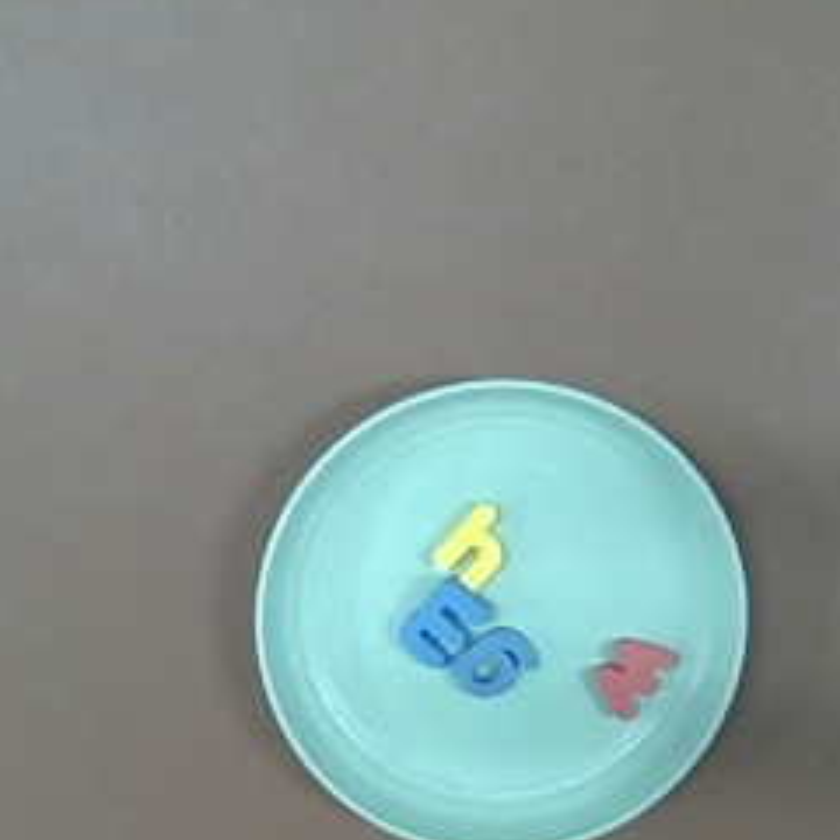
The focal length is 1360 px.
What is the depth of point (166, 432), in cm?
56.0
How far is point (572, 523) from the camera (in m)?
0.565
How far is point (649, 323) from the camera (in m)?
0.552
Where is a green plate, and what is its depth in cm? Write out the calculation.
Location: (502, 778)
Opposite edges: (253, 617), (747, 617)
Apparent size = 747 - 253 = 494 px
Physical size: about 20.1 cm
Distance from the camera = focal length * physical size / apparent size = 1360 * 20.1 / 494 = 55.3 cm
